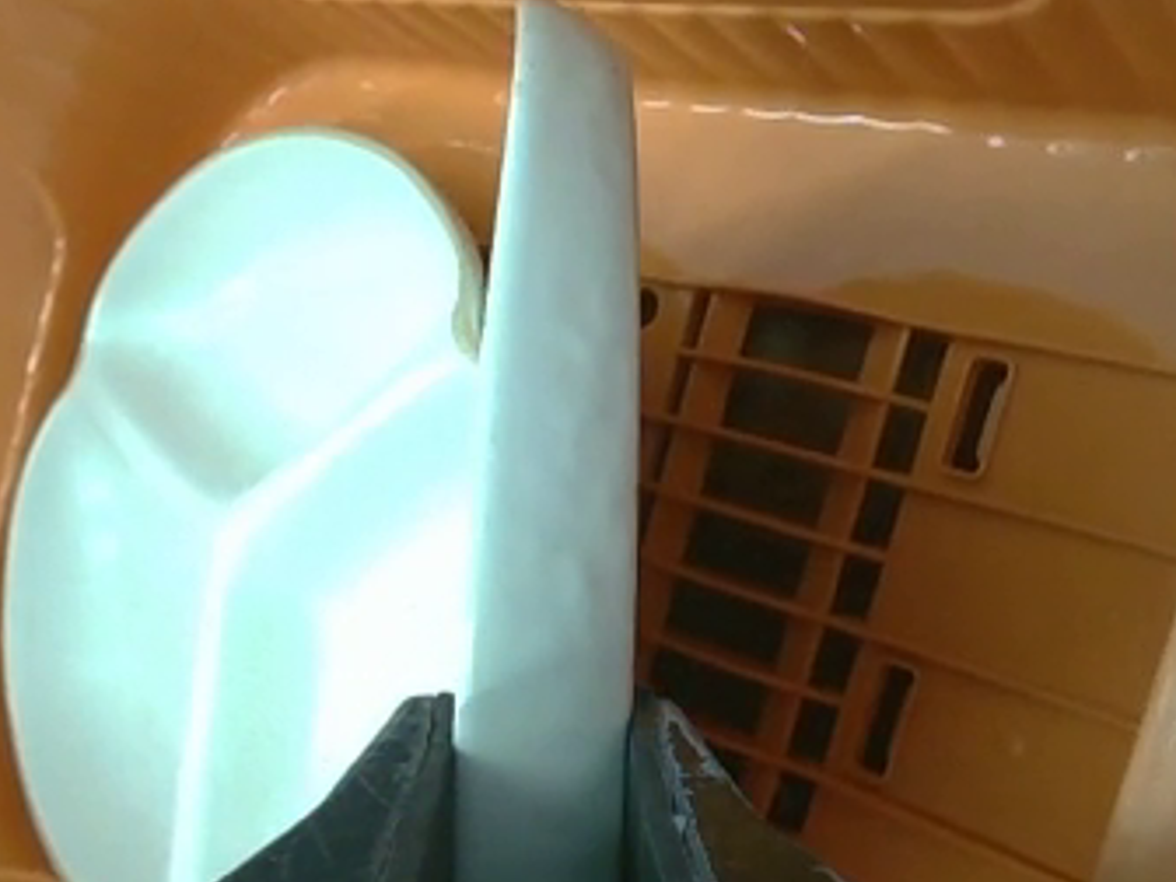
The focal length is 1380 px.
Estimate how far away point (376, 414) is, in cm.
33.1
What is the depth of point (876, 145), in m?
0.292
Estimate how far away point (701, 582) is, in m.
0.309
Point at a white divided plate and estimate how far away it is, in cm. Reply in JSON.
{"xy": [232, 558], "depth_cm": 35.7}
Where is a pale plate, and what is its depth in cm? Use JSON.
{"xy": [551, 470], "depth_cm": 13.0}
